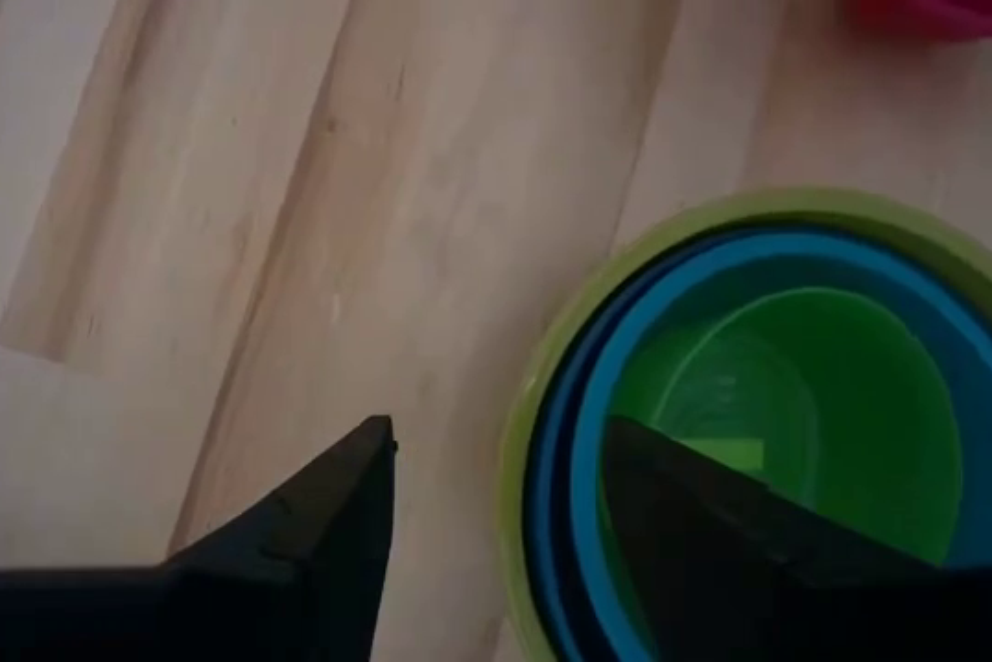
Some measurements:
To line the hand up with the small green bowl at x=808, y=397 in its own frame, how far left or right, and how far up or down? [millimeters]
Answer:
You'd move 122 millimeters right and 41 millimeters down.
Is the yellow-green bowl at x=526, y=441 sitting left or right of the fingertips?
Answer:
Right, no doubt.
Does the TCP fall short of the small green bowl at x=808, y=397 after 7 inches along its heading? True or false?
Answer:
False.
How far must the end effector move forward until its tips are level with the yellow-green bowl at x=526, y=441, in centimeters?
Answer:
Still 6.0 centimeters.
